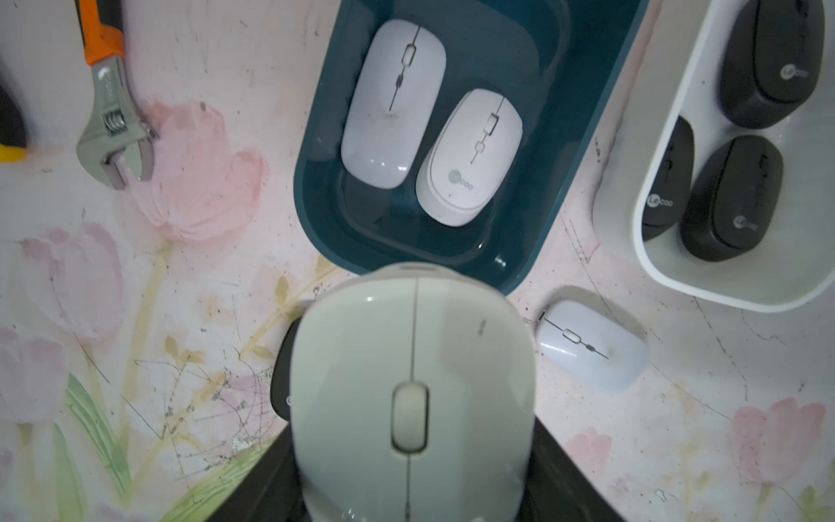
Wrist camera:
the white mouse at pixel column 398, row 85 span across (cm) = 5.6
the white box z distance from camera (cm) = 17.9
